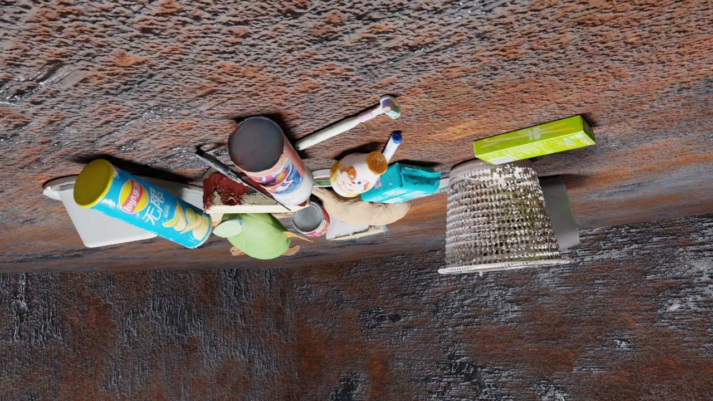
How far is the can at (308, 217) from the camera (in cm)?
105.8
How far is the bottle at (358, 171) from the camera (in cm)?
77.9
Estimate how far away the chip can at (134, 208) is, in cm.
78.0
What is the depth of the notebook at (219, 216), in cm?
108.1
